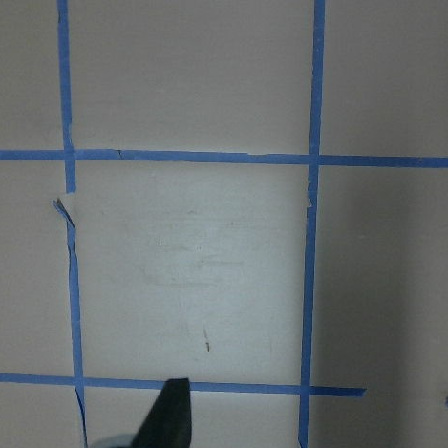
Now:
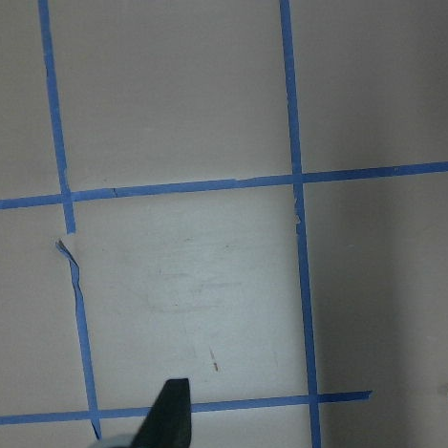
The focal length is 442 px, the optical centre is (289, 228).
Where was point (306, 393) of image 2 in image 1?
[298, 383]
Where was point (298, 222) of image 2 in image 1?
[309, 205]
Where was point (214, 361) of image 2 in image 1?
[206, 341]
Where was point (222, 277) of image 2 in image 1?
[223, 255]
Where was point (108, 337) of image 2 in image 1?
[100, 304]
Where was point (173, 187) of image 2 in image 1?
[181, 155]
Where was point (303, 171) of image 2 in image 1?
[320, 152]
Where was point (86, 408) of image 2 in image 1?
[71, 374]
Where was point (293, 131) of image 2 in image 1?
[315, 108]
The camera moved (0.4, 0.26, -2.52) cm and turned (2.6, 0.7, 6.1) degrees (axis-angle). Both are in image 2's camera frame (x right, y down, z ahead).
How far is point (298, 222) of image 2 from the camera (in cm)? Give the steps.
Same point in image 1: (309, 205)
Lens distortion: small
With the camera's turn undone = (309, 205) rotated by (-2.6, -0.7, -6.1) degrees = (302, 223)
Shift in x = 302 - 298 = 4 px, too small to triangulate
Estimated depth ≈ 46.3 cm
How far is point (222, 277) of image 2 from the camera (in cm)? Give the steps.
Same point in image 1: (223, 255)
Lens distortion: small
With the camera's turn undone = (223, 255) rotated by (-2.6, -0.7, -6.1) degrees = (222, 282)
Shift in y = 282 - 277 = 5 px, too small to triangulate
Estimated depth ≈ 46.9 cm
